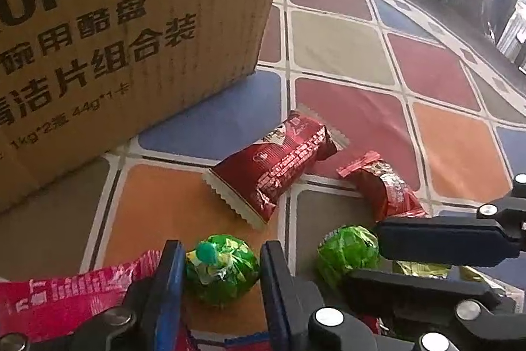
[request] Ignore everything else; how wide is the green-wrapped lollipop @ 221,269, in m?
[reply] Just about 0.023 meters.
